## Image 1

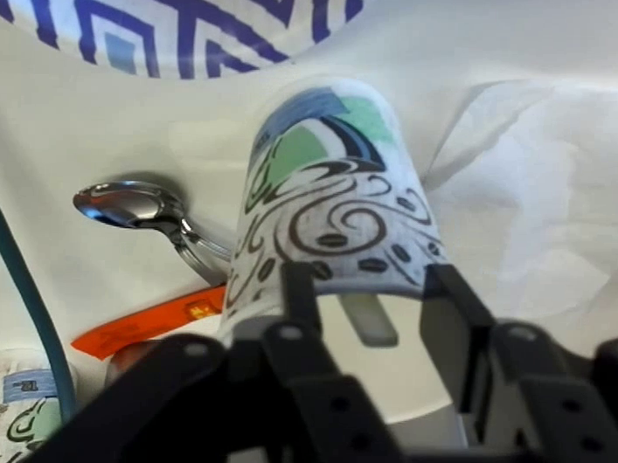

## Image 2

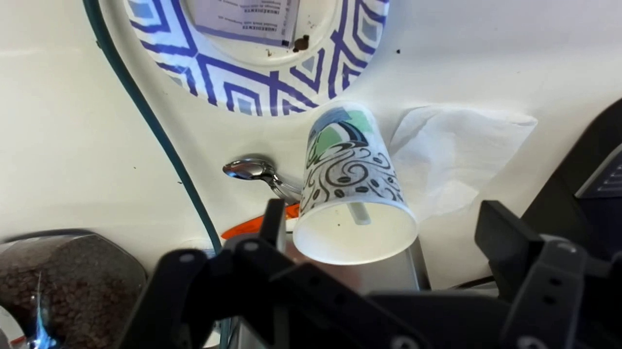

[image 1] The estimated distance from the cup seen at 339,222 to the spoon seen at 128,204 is 13 cm.
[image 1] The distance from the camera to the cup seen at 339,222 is 18 cm.
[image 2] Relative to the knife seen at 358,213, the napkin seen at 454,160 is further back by 11 cm.
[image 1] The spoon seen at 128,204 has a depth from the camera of 28 cm.
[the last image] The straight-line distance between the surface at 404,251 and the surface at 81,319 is 39 cm.
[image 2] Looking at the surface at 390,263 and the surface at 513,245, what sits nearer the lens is the surface at 513,245.
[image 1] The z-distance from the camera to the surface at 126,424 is 10 cm.
